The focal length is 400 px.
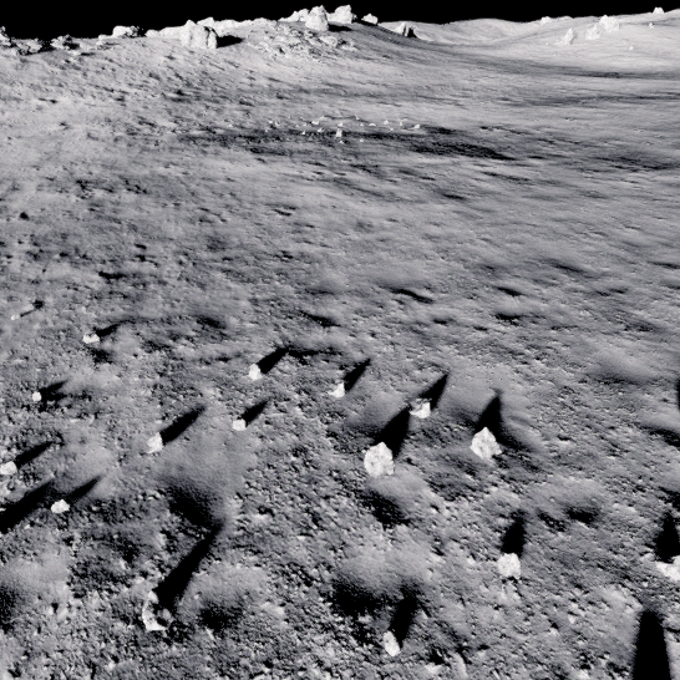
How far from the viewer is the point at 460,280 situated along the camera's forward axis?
355 inches

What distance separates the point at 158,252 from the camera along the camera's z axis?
11.0 meters

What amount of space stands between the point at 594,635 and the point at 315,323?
606 centimetres

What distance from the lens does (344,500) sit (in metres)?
4.93

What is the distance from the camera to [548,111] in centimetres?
2613

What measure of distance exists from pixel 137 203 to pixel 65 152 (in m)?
10.6

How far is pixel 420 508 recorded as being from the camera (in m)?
4.77

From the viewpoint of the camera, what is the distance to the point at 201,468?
5.45 metres

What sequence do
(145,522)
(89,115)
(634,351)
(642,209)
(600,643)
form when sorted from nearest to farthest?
(600,643) → (145,522) → (634,351) → (642,209) → (89,115)

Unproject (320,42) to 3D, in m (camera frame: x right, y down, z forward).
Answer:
(-2.29, -37.25, 49.59)

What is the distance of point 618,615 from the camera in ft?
12.3

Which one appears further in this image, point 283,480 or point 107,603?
point 283,480

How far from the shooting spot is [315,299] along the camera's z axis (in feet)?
28.6

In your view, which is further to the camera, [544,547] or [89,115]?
[89,115]

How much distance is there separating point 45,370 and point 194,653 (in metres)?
5.68

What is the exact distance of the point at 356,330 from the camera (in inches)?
304

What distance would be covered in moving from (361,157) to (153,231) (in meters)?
10.5

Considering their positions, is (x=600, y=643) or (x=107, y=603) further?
(x=107, y=603)

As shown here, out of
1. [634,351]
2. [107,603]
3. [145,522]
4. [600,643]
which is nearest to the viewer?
[600,643]

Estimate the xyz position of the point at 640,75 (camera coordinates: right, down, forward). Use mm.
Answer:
(35933, -31559, 45100)

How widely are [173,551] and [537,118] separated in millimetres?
29345

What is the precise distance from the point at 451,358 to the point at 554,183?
444 inches

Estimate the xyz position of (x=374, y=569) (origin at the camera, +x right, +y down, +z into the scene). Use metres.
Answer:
(0.38, 2.45, 4.27)
